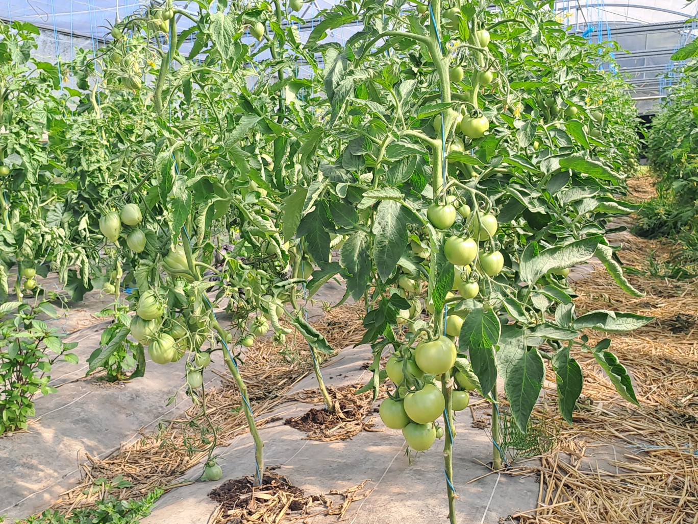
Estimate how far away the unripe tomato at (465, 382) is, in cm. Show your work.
Edge pixels: (456, 371), (473, 390)
Actual span ≈ 5.9 cm
Apparent span = sqrt((473 - 456)^2 + (390 - 371)^2) = 25 px
Focal length ≈ 580 px
Depth = focal length * actual span / apparent span = 580 * 5.9 / 25 = 136.9 cm
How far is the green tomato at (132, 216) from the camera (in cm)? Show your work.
Edge pixels: (131, 203), (131, 226)
Actual span ≈ 5.9 cm
Apparent span = 226 - 203 = 23 px
Depth = focal length * actual span / apparent span = 580 * 5.9 / 23 = 148.8 cm
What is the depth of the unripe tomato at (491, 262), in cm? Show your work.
Edge pixels: (491, 252), (491, 276)
Actual span ≈ 4.6 cm
Apparent span = 276 - 252 = 24 px
Depth = focal length * actual span / apparent span = 580 * 4.6 / 24 = 111.2 cm
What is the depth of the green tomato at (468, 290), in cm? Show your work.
Edge pixels: (458, 290), (479, 290)
Actual span ≈ 4.0 cm
Apparent span = 479 - 458 = 21 px
Depth = focal length * actual span / apparent span = 580 * 4.0 / 21 = 110.5 cm
